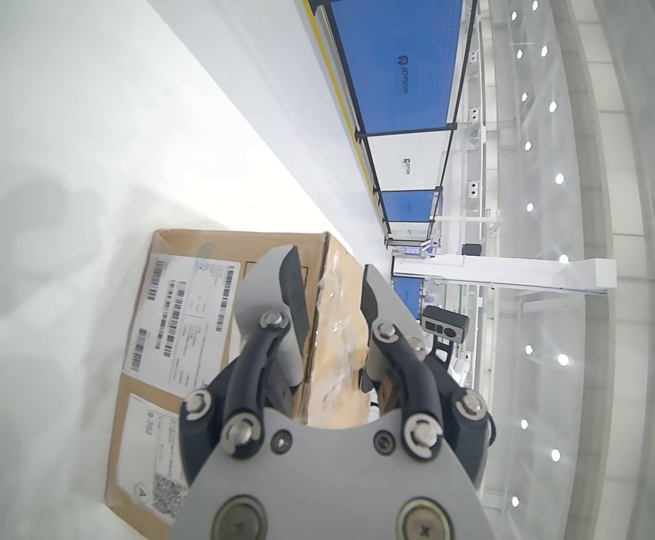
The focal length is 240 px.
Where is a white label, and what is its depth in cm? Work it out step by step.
Position in the image: (178, 336)
Edge pixels: (166, 390), (196, 258)
Apparent size = sqrt((196 - 166)^2 + (390 - 258)^2) = 135 px
Physical size ≈ 9.8 cm
Distance = focal length * physical size / apparent size = 240 * 9.8 / 135 = 17.4 cm
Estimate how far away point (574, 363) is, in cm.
398.1
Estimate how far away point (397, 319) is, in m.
0.096
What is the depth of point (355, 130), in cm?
296.0
